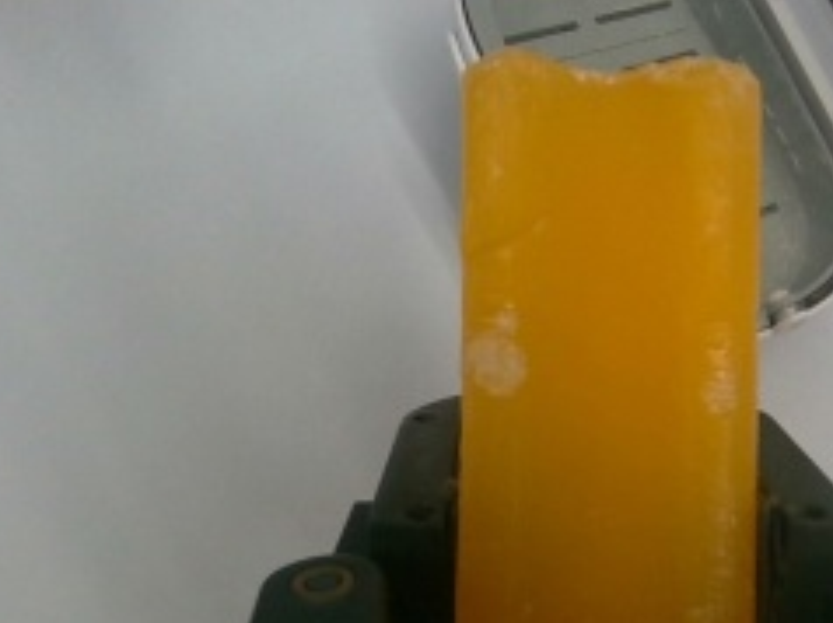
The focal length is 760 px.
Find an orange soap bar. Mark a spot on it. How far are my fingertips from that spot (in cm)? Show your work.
Where the fingertips would meet: at (576, 460), depth ≈ 11.2 cm
Orange soap bar: at (614, 159), depth ≈ 7.2 cm
Forward = object depth − fingertip depth = 7.2 − 11.2 = -4.0 cm
Right of the fingertips ≈ 0.0 cm
Down from the fingertips ≈ -3.1 cm
Straight-line distance = √(forward² + right² + down²) = √((-4.0)² + 0.0² + (-3.1)²) = 5.1 cm
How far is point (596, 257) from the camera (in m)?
0.072
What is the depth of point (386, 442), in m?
0.225
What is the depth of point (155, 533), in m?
0.223
